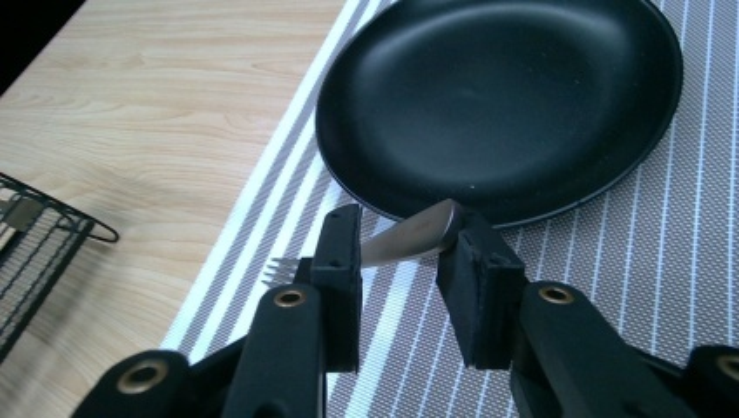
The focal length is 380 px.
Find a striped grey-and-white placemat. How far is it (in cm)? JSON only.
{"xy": [640, 248], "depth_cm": 18.6}
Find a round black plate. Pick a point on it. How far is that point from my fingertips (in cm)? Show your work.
Where the fingertips would meet: at (399, 230), depth: about 11.2 cm
Round black plate: at (499, 100), depth: about 24.4 cm
Forward = object depth - fingertip depth = 24.4 - 11.2 = 13.2 cm
Right of the fingertips: about 7.5 cm
Down from the fingertips: about -7.7 cm
Total distance = sqrt(forward^2 + right^2 + down^2) = sqrt(13.2^2 + 7.5^2 + (-7.7)^2) = 17.0 cm
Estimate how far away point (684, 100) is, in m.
0.213
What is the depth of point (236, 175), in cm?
30.2
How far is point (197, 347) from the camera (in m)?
0.241
